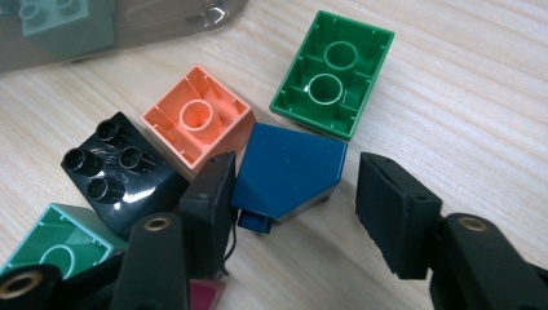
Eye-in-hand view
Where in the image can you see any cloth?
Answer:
Cloth not visible.
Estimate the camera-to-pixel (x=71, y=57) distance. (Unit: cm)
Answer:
Roughly 14 cm.
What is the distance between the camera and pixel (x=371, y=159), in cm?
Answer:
Roughly 9 cm.
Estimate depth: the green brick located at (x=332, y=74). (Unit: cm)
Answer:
Roughly 11 cm.
